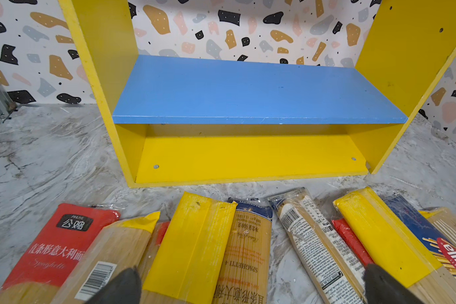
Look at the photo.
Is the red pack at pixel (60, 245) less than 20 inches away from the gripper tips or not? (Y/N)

Y

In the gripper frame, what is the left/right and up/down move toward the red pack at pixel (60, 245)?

9.7 inches to the left, 5.5 inches down

